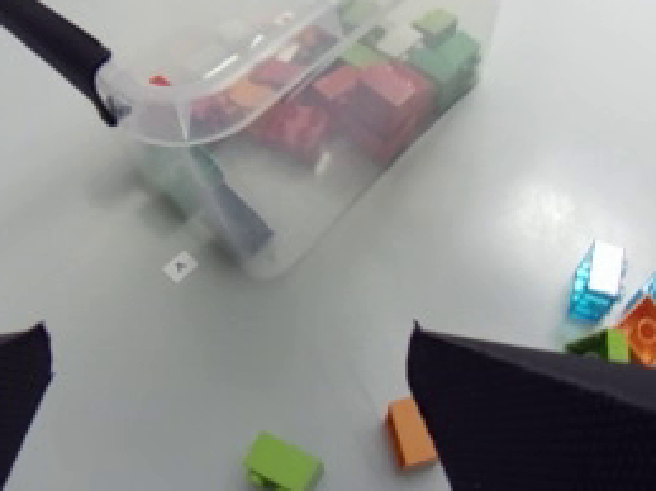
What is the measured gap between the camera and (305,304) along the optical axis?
0.32m

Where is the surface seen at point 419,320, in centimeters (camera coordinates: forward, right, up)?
(31.2, 5.1, -4.1)

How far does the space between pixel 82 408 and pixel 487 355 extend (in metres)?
0.28

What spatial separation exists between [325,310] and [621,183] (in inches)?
8.36

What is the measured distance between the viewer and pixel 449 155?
36.6cm

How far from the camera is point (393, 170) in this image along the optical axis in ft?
1.19

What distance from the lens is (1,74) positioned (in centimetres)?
45.0

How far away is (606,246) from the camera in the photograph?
0.29 m

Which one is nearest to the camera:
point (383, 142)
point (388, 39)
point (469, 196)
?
point (388, 39)

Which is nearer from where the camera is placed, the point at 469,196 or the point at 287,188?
the point at 287,188

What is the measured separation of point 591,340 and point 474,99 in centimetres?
19.2

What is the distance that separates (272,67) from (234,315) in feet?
0.59

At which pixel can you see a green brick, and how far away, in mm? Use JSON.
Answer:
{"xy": [284, 464], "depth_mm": 249}

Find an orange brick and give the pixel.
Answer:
[409,434]

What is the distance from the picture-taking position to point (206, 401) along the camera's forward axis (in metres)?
0.30

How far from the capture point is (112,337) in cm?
31.7

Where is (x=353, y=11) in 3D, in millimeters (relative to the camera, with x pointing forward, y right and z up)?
(191, 11, 82)

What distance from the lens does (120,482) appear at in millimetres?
274

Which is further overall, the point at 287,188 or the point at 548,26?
the point at 548,26
